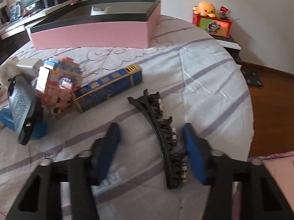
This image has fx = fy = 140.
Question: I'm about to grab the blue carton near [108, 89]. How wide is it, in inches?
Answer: around 0.9in

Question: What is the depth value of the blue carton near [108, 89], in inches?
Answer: around 5.5in

